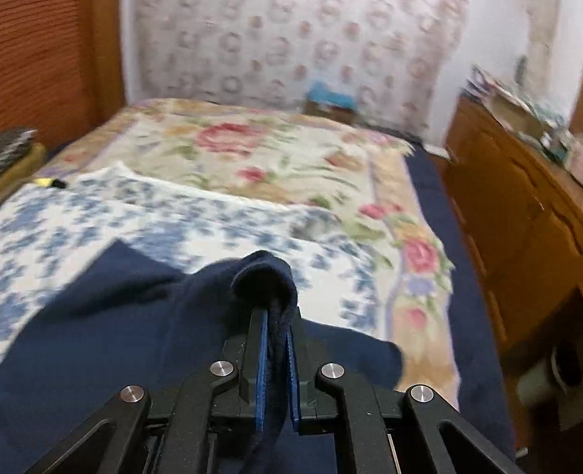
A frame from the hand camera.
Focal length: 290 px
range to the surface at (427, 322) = 0.554m
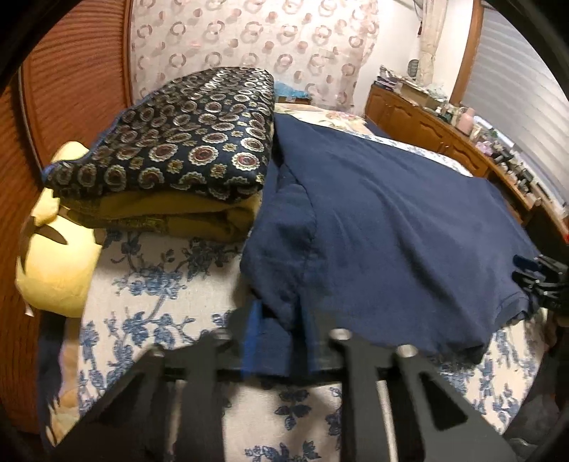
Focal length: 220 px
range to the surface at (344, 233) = 0.157m
